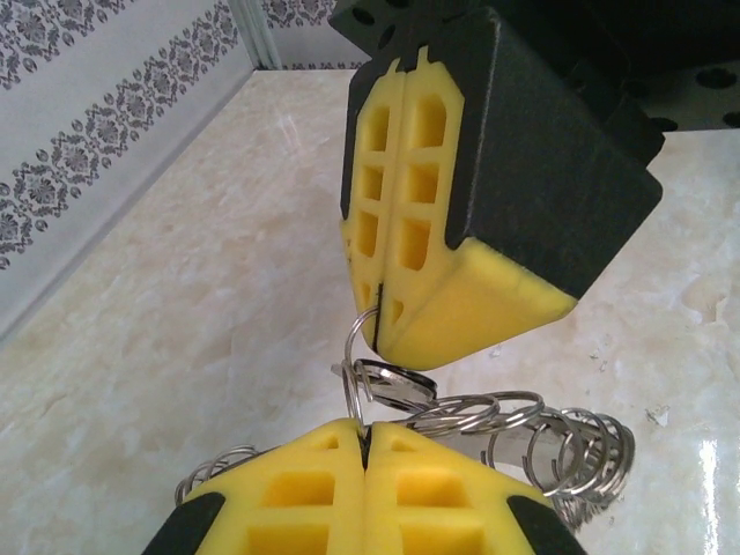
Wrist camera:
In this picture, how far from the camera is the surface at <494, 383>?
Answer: about 344 mm
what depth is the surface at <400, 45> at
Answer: about 97 mm
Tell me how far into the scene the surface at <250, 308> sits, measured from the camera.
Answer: about 442 mm
